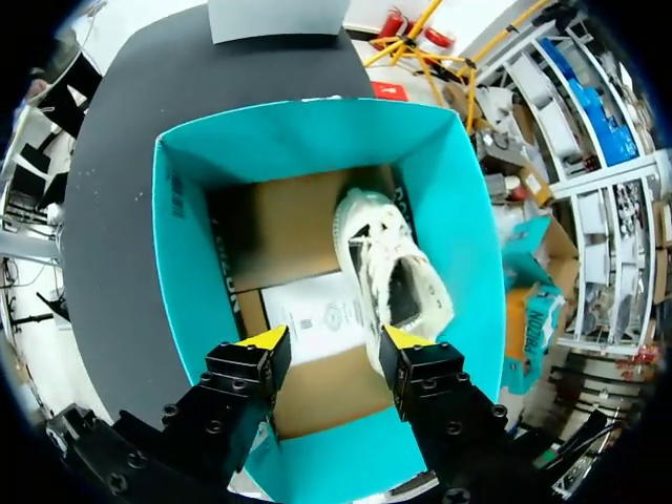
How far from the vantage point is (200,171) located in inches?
7.42

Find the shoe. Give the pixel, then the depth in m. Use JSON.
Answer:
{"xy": [395, 279], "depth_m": 0.240}

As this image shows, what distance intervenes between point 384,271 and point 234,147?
0.186m

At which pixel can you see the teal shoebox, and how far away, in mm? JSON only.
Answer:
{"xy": [177, 211], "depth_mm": 145}

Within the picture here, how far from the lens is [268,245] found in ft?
0.899

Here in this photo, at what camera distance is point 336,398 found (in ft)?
0.909

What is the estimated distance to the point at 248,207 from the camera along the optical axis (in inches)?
10.64

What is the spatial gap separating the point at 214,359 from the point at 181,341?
6.9 centimetres

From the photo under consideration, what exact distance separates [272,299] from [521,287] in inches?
55.01

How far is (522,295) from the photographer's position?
879mm

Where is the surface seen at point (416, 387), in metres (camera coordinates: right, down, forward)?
(0.028, 0.050, 0.065)

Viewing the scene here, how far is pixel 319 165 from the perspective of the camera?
27.0 cm

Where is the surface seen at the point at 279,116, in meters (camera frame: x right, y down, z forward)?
(-0.046, -0.105, 0.149)

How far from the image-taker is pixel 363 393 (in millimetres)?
288

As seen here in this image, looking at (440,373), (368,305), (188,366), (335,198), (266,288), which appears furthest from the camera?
(335,198)

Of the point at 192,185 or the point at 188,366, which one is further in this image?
the point at 192,185

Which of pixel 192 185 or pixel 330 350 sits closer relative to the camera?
pixel 192 185

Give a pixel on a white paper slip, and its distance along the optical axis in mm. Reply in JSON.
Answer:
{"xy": [316, 314], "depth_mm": 283}

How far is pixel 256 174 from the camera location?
24.6 cm

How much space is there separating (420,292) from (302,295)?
5.73 inches
